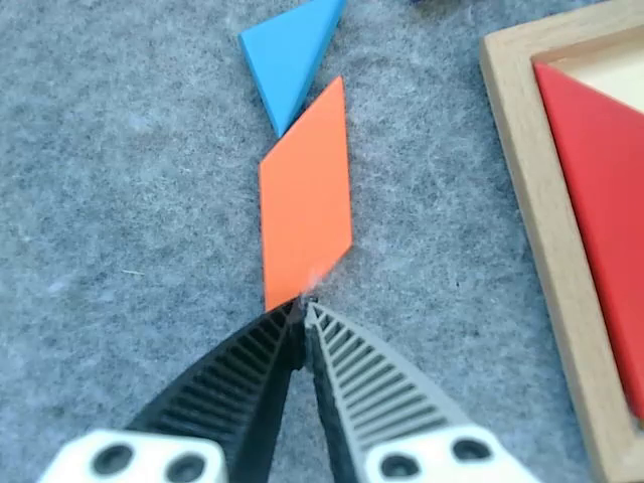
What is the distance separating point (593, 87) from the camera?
0.125 m

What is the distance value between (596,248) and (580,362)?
2.9cm

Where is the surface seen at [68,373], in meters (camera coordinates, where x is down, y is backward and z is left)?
(0.040, -0.137, 0.076)

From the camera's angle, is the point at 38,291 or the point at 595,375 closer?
the point at 595,375

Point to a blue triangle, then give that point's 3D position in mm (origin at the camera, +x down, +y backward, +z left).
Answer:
(291, 49), at (-54, -129, 8)

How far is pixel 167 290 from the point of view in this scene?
136 millimetres

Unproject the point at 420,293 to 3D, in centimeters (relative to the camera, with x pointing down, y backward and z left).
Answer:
(1.4, -12.8, -2.8)

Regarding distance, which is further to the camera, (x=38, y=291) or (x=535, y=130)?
(x=38, y=291)

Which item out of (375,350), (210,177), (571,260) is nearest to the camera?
(375,350)

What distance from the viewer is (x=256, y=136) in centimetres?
13.6

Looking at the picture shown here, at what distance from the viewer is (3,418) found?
13.8cm

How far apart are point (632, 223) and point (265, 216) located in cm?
9.4

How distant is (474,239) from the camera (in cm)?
12.8

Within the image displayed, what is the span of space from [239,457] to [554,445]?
3.60 inches

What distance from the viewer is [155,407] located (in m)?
0.082

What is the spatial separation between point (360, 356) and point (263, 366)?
0.067ft

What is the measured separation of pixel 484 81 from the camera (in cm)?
13.0

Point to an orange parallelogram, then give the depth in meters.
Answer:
[305,197], 0.124 meters

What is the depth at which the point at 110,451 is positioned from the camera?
0.071 metres
